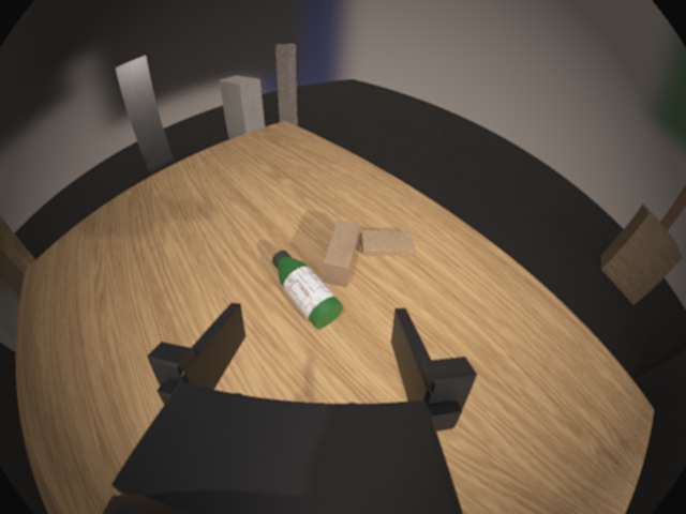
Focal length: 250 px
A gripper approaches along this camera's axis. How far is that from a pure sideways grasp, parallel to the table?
about 51 deg
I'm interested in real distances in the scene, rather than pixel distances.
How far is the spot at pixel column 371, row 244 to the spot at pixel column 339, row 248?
about 80 mm
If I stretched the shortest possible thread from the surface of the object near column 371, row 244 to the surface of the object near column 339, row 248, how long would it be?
about 8 mm
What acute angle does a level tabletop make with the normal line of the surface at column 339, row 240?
about 90 deg
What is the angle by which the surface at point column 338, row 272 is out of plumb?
about 0 deg
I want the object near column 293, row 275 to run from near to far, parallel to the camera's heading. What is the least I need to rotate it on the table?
about 44 deg
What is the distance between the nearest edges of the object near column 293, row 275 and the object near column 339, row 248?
about 11 mm
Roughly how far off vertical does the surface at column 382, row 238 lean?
about 90 deg
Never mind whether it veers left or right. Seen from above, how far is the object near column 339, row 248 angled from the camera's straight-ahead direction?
about 8 deg
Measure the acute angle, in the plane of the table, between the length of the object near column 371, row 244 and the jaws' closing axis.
about 3 deg
